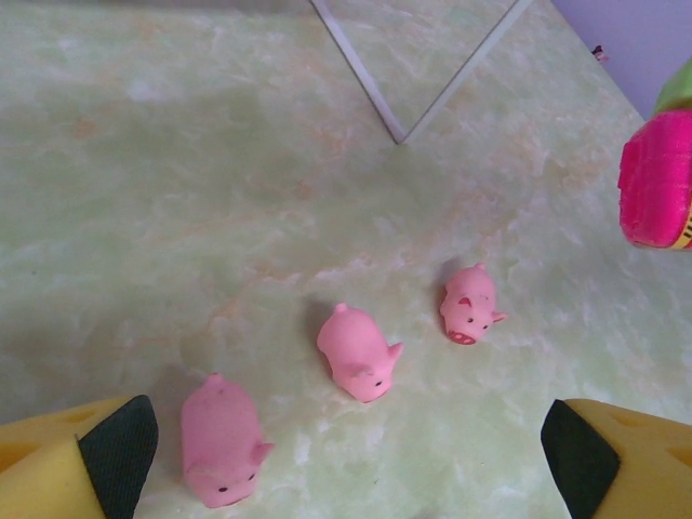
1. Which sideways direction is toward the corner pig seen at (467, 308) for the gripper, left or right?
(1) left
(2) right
2
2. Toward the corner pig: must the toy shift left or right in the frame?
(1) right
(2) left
1
